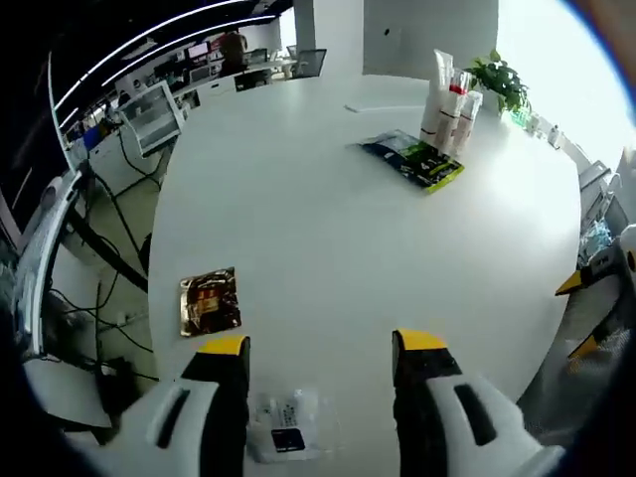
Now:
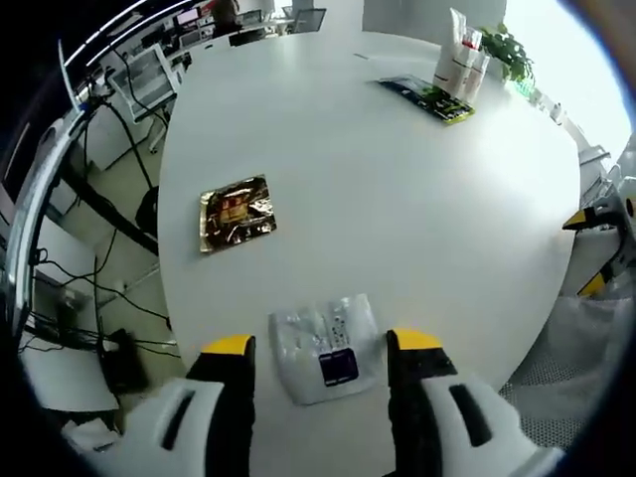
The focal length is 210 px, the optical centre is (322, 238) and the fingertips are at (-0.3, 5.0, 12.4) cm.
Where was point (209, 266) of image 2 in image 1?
[188, 348]
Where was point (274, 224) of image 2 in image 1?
[239, 321]
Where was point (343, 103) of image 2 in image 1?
[321, 177]
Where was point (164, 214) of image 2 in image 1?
[153, 291]
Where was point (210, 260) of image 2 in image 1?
[189, 342]
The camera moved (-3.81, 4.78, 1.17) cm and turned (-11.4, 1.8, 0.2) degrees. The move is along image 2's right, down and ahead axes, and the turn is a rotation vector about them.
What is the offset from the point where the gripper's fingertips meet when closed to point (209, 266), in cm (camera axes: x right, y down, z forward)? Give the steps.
Match in image 1: (188, 348)
Lens distortion: too large to triangulate
Depth ≈ 14.0 cm
Right of the camera ≈ -8.4 cm
Down from the camera ≈ 2.1 cm
From the fingertips = (right, down, depth) - fingertips = (-8.4, 2.1, 14.0) - (-0.3, 5.0, 12.4) = (-8.1, -2.9, 1.6) cm
Is that point where the fingertips would close? no
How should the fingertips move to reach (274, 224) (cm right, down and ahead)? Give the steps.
Match in image 1: (239, 321)
Lens distortion: too large to triangulate
Depth ≈ 15.4 cm
Right of the camera = (x - centre x) · depth / focal length = (274 - 322) · 15.4 / 210 = -3.5 cm
Down from the camera = (y - centre y) · depth / focal length = (224 - 238) · 15.4 / 210 = -1.0 cm
From the fingertips = (right, down, depth) - fingertips = (-3.5, -1.0, 15.4) - (-0.3, 5.0, 12.4) = (-3.2, -6.0, 3.0) cm
Is that point where the fingertips would close? no
